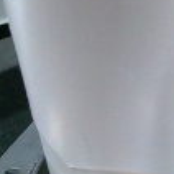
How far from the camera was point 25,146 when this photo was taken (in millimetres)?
91

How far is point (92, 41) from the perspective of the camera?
52 mm

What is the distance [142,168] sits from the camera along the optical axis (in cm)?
5.9

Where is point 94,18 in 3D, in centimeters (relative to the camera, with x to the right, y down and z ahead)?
(0.1, -0.9, 5.0)

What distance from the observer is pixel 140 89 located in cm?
5.2

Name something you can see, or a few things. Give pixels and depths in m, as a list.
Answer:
- jar (132, 87): 0.052 m

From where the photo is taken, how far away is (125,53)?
0.050 metres

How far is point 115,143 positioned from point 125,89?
0.036 ft

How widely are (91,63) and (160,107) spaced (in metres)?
0.012

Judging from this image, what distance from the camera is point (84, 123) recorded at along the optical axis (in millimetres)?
61

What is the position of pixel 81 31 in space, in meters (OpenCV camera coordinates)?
(-0.001, -0.008, 0.052)

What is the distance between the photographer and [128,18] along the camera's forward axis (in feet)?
0.156

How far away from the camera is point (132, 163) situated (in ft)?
0.195

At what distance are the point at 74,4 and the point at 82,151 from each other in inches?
1.06
